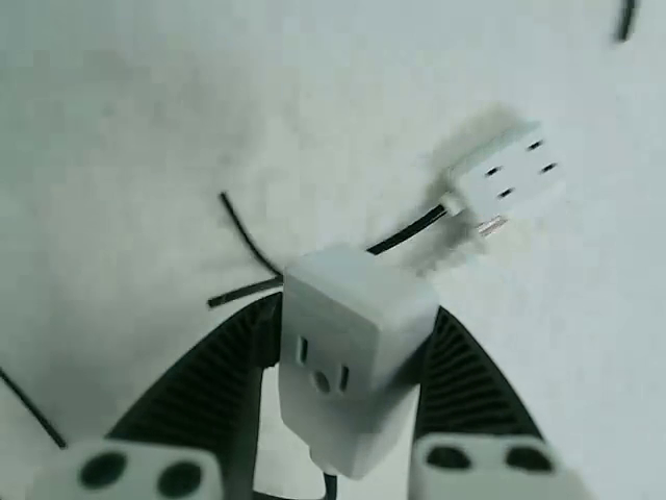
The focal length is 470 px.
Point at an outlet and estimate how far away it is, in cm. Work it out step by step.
Pixel: (512, 169)
Opposite edges: (462, 205), (549, 146)
Span in the image = √((549 - 462)² + (205 - 146)²) = 105 px
Actual span ≈ 4.7 cm
Depth = focal length × actual span / span in the image = 470 × 4.7 / 105 = 21.0 cm
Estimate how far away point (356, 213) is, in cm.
23.8
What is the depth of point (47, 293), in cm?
24.9
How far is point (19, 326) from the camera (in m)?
0.252
